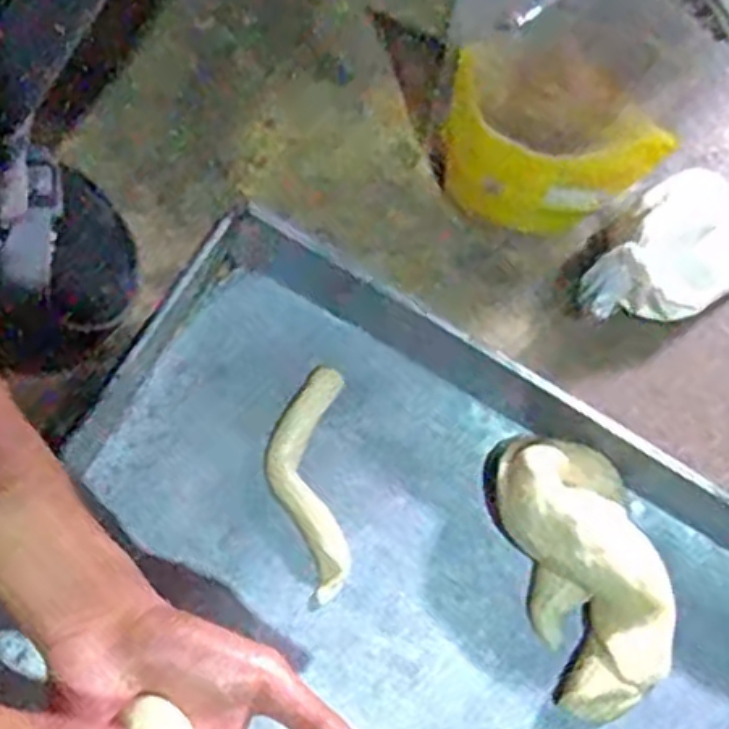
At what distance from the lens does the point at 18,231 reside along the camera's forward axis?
20.86 inches

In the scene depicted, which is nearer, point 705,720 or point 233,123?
point 705,720

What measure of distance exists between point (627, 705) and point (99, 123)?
17.98 inches

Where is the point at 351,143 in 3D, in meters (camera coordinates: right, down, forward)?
(-0.011, -0.138, 0.635)

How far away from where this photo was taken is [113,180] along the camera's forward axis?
0.584m

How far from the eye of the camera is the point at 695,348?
619 millimetres

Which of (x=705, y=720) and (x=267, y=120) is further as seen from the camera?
(x=267, y=120)

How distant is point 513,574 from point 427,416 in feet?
0.341

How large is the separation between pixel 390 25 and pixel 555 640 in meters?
0.400

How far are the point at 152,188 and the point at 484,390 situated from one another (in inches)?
9.20

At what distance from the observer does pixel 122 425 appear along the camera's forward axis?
539 mm

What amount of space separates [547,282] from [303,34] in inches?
8.90

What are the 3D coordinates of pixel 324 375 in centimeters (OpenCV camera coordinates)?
(-2.5, 0.7, 56.5)

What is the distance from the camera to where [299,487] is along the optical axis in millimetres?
551

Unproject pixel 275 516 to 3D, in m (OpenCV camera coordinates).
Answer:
(-0.052, 0.088, 0.547)

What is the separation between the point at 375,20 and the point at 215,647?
44.2 cm

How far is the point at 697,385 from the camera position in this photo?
2.005 feet

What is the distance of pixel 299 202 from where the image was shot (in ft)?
2.020

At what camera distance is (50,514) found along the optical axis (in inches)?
15.07

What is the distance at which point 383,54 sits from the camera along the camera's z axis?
65.3 cm
